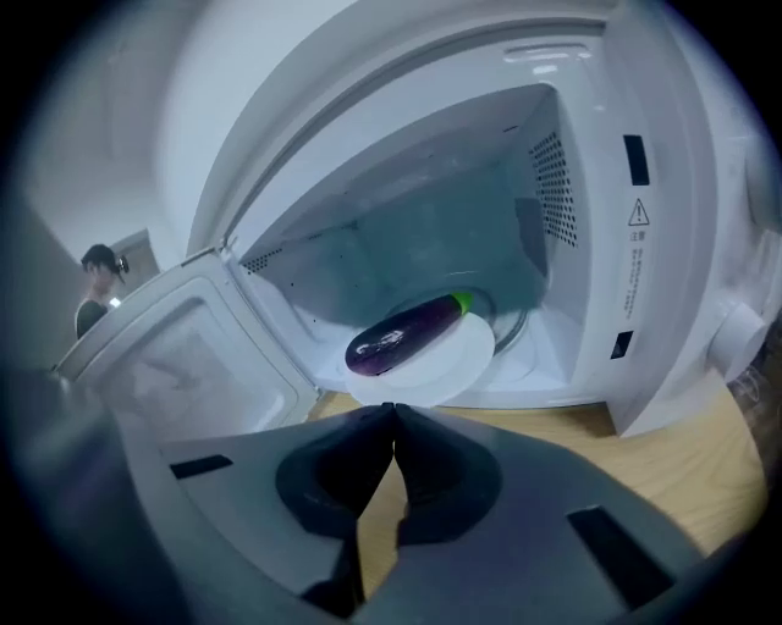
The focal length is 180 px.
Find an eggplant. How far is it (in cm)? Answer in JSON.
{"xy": [384, 346], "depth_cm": 17.2}
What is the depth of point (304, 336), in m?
0.246
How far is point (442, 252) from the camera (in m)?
0.330
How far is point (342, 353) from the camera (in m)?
0.281
